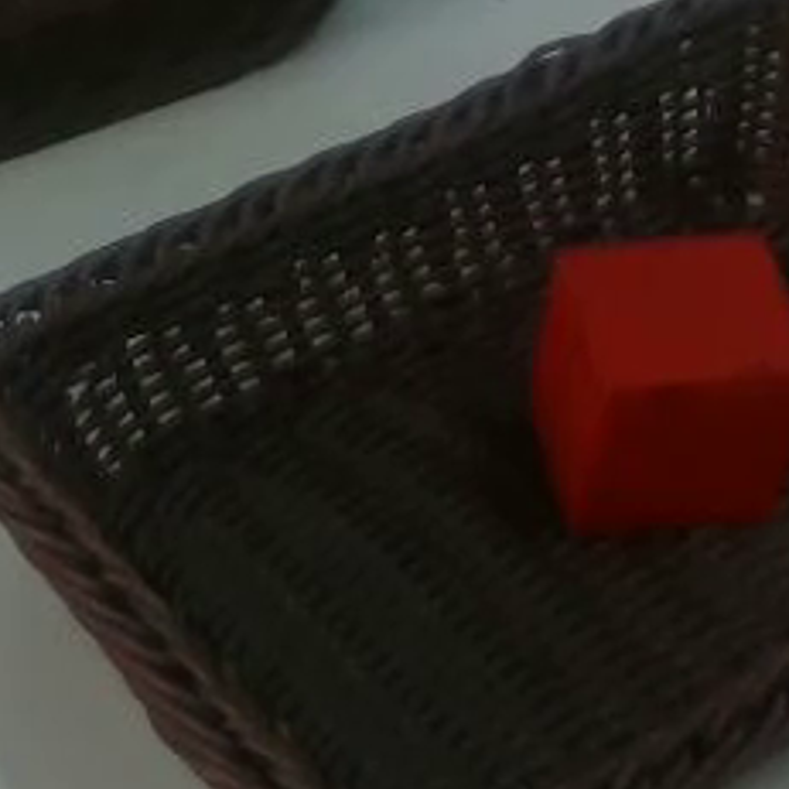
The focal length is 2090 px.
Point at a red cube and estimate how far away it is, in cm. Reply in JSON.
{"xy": [677, 356], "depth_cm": 47.3}
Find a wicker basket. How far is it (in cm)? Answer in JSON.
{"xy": [251, 435], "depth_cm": 53.0}
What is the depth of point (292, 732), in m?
0.47
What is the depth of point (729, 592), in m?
0.49
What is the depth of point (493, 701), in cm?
47.4
